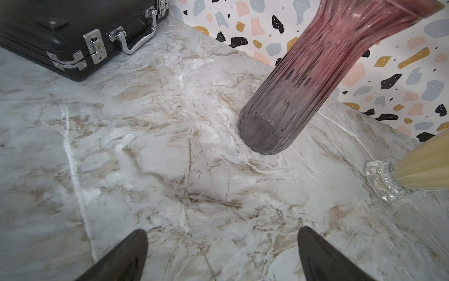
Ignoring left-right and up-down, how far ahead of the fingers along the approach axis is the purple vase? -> Approximately 104 millimetres
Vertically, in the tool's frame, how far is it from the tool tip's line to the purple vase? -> Up: 114 millimetres
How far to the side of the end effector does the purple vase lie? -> Right: 111 millimetres
